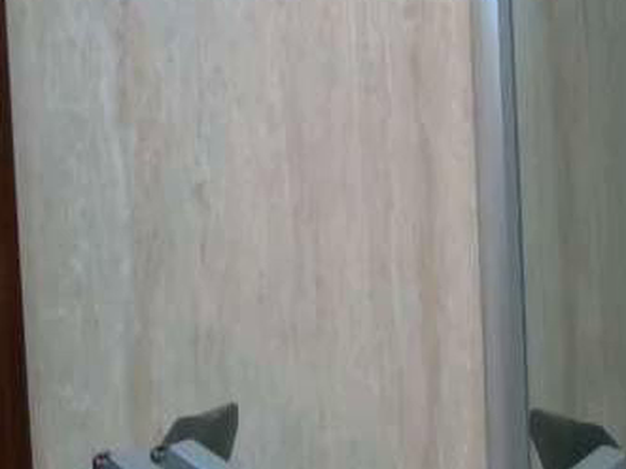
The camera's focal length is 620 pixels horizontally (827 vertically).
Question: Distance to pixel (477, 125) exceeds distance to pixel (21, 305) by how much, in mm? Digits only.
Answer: 255

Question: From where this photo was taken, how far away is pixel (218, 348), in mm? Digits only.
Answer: 565

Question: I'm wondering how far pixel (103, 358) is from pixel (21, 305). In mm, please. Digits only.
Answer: 74

